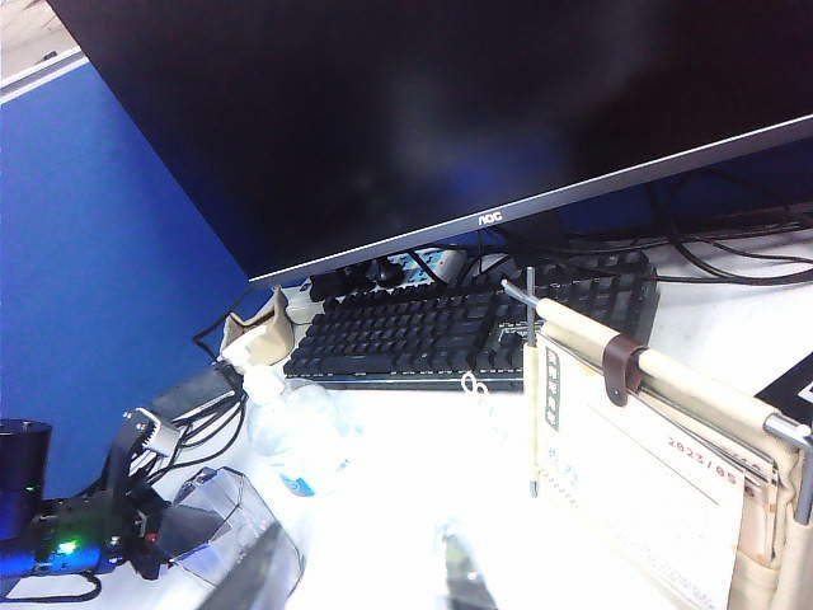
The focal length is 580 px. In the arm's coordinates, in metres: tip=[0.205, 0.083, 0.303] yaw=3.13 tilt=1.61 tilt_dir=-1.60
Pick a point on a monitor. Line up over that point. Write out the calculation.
Monitor: at (419, 116)
Where the gripper would land: below the picture
Offset right in the picture ~ -0.004 m
Offset up in the picture ~ 0.441 m
Picture right, in the arm's axes = (cos(yaw), sin(yaw)) = (cos(3.13), sin(3.13)) = (-1.000, 0.012)
Picture up, in the arm's axes = (-sin(yaw), cos(yaw)) = (-0.012, -1.000)
Move = offset right * picture right + offset up * picture up = -0.004 * (-1.000, 0.012) + 0.441 * (-0.012, -1.000) = (-0.001, -0.441) m
Target = tip + move = (0.205, 0.083) + (-0.001, -0.441) = (0.204, -0.358) m
Length of the move = sqrt((-0.001)**2 + (-0.441)**2) = 0.441 m
Already lined up (within 0.02 m)? 0.441 >= 0.02, so no
